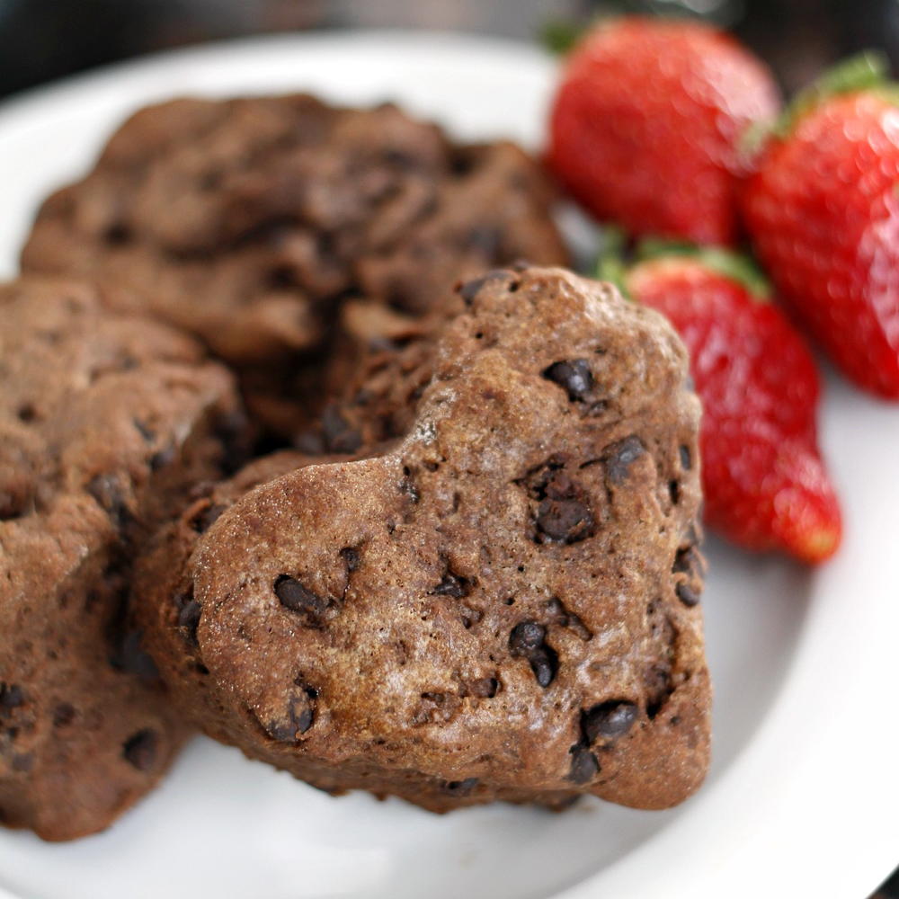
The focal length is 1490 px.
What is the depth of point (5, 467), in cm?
17.7
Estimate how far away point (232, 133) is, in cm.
22.0
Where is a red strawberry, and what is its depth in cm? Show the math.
Position in the image: (748, 404)
Endpoints: (691, 255), (807, 560)
Apparent size = √((807 − 691)² + (560 − 255)²) = 326 px
Actual size ≈ 4.5 cm
Distance from the camera = focal length × actual size / apparent size = 1490 × 4.5 / 326 = 20.6 cm
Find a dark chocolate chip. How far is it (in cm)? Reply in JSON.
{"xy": [563, 511], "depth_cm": 16.4}
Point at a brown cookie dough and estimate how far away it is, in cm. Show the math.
Position in the image: (468, 574)
Endpoints: (226, 741), (698, 417)
Apparent size = √((698 − 226)² + (741 − 417)²) = 573 px
Actual size ≈ 6.3 cm
Distance from the camera = focal length × actual size / apparent size = 1490 × 6.3 / 573 = 16.4 cm
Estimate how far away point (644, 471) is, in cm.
16.6
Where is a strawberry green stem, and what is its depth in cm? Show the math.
Position in the image: (710, 261)
Endpoints: (642, 241), (769, 286)
Apparent size = √((769 − 642)² + (286 − 241)²) = 135 px
Actual size ≈ 2.0 cm
Distance from the camera = focal length × actual size / apparent size = 1490 × 2.0 / 135 = 22.1 cm
